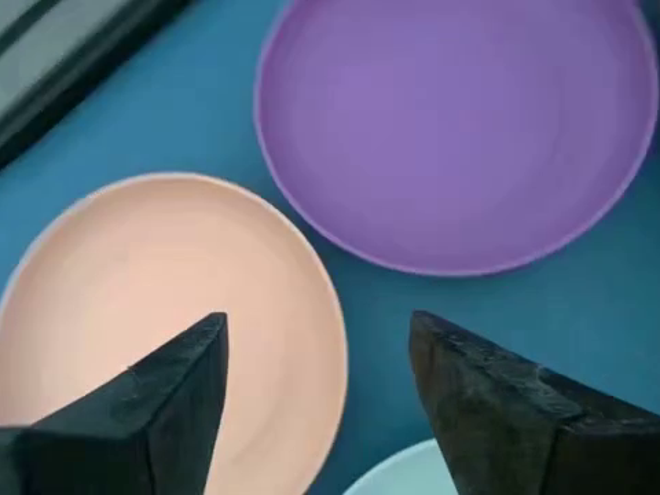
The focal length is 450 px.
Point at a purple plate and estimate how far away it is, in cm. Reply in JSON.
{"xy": [462, 125], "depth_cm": 23.7}
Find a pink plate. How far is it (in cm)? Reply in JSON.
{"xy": [161, 303], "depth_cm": 25.6}
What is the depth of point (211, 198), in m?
0.25
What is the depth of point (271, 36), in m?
0.24
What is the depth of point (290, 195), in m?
0.23
